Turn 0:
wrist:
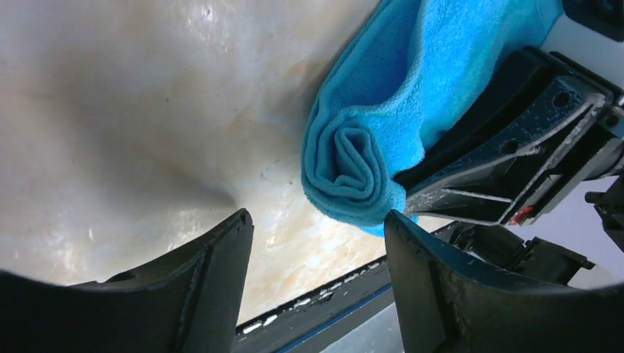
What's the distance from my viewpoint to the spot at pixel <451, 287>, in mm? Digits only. 75
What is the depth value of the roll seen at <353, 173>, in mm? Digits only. 142
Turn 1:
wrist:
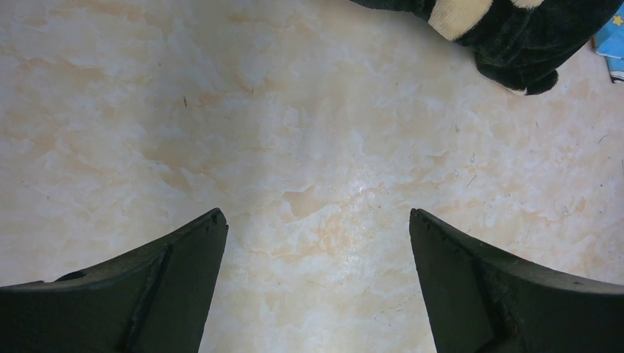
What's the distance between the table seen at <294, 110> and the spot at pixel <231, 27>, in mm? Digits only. 85
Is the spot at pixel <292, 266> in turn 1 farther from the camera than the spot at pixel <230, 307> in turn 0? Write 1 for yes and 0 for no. 1
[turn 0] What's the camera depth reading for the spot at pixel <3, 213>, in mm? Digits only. 92
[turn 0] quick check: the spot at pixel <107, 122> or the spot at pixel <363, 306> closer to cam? spot at pixel <107, 122>
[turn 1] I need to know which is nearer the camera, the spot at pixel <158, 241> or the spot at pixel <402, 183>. spot at pixel <158, 241>
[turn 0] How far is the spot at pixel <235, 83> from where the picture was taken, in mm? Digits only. 115
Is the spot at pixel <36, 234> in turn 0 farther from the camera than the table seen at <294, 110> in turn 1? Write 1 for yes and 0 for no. 0
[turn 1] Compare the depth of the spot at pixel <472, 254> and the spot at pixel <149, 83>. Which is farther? spot at pixel <149, 83>
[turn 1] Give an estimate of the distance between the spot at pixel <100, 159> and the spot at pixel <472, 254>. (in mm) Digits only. 272
